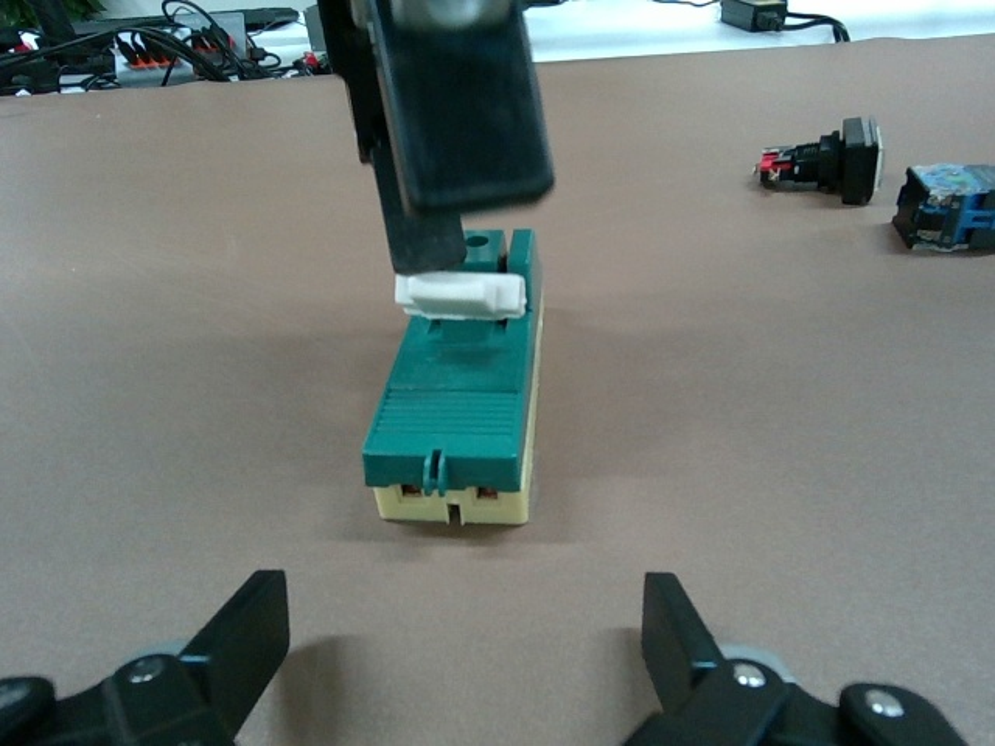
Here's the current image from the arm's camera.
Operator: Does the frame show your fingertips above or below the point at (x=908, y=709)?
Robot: The fingertips appear above the point at (x=908, y=709) in the frame.
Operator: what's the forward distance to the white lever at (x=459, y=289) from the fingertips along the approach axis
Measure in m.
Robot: Looks like 0.024 meters.
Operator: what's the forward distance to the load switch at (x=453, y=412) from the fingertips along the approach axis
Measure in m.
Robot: Looks like 0.014 meters.
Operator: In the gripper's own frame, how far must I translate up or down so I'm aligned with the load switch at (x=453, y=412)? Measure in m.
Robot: You'd move 0.052 meters up.
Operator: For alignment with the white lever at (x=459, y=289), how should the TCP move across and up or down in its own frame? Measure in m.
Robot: Shift 0.003 meters left and 0.087 meters up.
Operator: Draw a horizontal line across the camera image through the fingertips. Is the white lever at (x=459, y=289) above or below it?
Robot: The white lever at (x=459, y=289) appears above the fingertips in the camera image.
